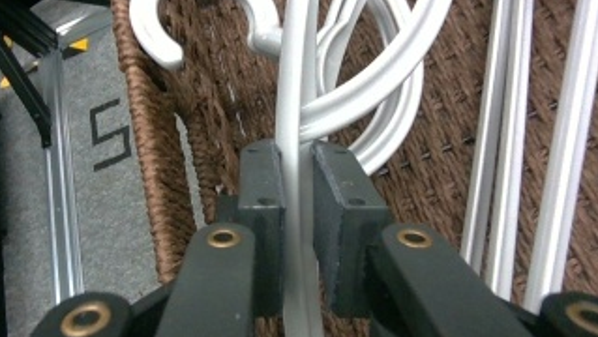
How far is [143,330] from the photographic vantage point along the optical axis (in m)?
0.06

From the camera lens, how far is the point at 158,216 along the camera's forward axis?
0.432ft

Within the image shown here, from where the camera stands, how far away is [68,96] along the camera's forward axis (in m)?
1.14

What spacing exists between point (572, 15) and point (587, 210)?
109 millimetres

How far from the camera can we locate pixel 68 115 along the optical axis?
111.3 cm

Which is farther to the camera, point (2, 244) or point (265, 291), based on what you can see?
point (2, 244)

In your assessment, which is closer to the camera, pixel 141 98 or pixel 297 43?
pixel 297 43

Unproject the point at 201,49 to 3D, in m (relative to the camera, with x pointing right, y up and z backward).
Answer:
(-0.059, 0.072, -0.239)

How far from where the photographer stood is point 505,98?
0.736 feet

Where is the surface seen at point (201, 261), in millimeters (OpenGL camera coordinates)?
(-16, -15, -64)

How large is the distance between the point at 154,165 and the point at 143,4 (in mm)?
70

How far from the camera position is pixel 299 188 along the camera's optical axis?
0.09 metres

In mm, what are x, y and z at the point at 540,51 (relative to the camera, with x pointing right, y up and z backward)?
(132, 65, -232)

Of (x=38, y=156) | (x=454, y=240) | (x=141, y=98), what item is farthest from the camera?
(x=38, y=156)

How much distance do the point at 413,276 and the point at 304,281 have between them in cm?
3.5

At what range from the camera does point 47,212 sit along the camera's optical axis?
1.01 meters

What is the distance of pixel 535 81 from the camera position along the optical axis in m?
0.23

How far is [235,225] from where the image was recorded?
74 millimetres

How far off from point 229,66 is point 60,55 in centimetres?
118.8

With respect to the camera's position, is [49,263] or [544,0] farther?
[49,263]

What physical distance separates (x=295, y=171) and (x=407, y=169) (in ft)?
0.48

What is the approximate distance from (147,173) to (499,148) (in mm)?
175

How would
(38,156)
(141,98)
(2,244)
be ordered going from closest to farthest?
(141,98) → (2,244) → (38,156)
